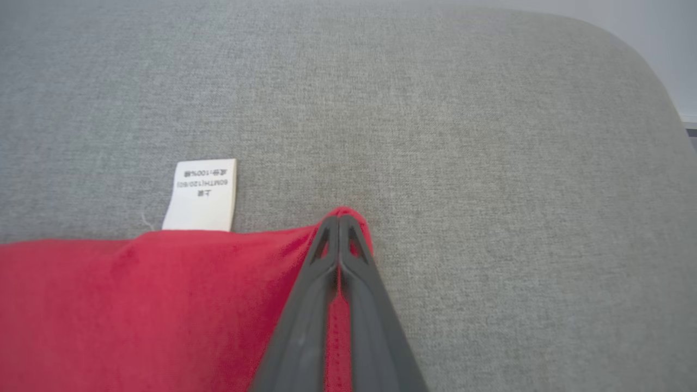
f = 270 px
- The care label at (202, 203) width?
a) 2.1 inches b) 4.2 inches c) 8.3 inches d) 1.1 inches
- d
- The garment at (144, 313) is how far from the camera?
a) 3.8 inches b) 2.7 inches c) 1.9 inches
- a
